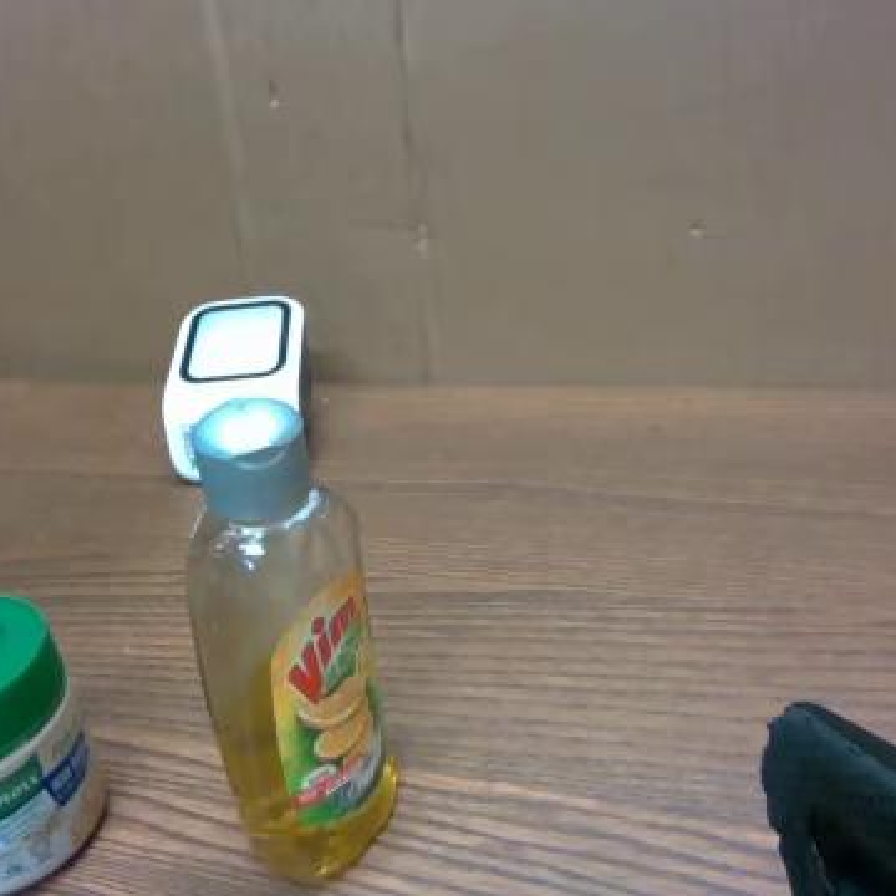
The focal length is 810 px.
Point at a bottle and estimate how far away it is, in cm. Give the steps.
Pixel: (284, 650)
Opposite edges: (198, 653), (368, 626)
Size in pixels = sqrt((368 - 198)^2 + (653 - 626)^2) = 172 px
Physical size ≈ 5.1 cm
Distance from the camera = focal length * physical size / size in pixels = 810 * 5.1 / 172 = 24.0 cm
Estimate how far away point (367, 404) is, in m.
0.62
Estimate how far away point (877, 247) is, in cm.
51.5
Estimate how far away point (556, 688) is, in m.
0.34
